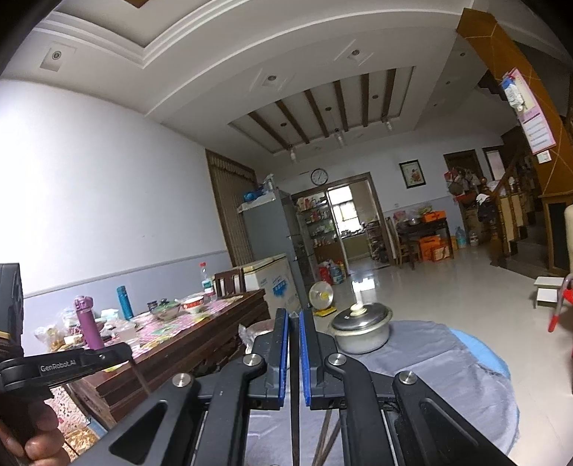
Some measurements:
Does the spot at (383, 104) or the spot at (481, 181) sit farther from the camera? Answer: The spot at (481, 181)
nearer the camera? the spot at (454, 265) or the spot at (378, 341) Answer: The spot at (378, 341)
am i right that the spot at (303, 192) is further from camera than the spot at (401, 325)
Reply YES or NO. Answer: YES
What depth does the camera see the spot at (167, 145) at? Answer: Approximately 2.20 metres
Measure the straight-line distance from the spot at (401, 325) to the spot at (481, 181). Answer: Approximately 5.19 metres
